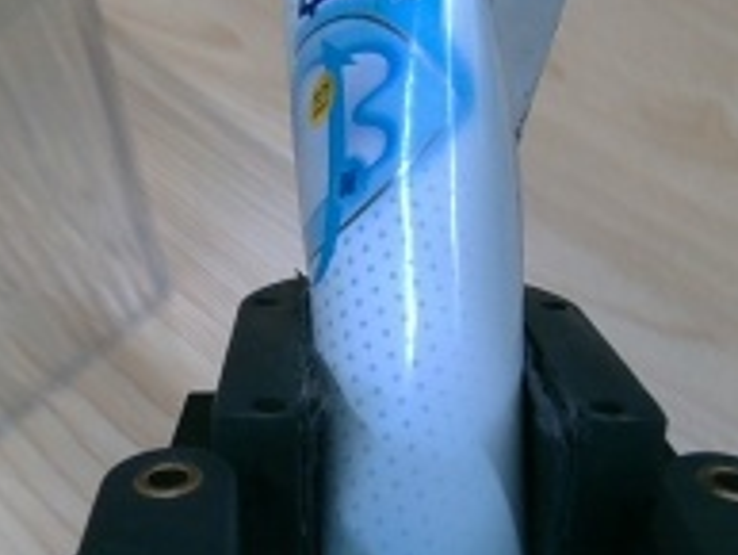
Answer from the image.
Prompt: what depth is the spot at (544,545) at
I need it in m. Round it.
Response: about 0.08 m

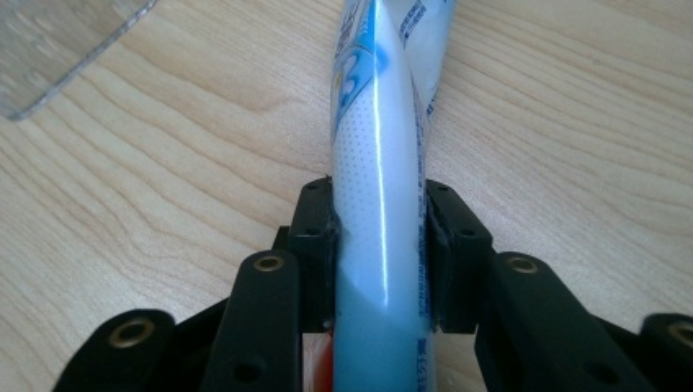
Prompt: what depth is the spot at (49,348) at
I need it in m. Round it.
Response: about 0.11 m

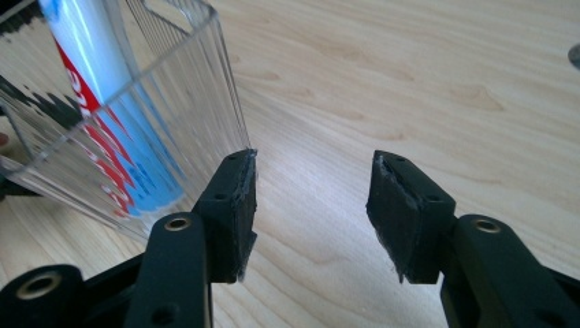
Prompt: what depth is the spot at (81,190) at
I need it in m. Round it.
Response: about 0.11 m

